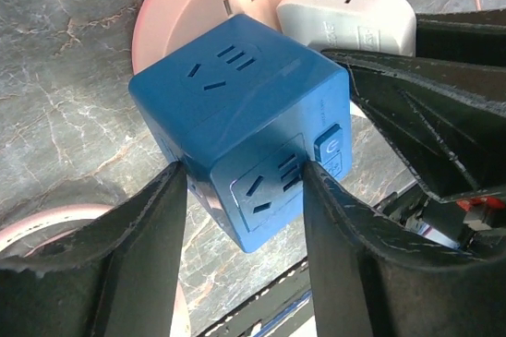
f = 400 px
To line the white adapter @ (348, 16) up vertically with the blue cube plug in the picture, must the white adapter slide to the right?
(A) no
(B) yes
(A) no

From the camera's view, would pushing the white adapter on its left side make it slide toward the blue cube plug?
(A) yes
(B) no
(B) no

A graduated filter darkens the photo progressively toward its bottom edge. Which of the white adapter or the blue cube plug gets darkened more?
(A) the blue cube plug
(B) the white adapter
(A) the blue cube plug

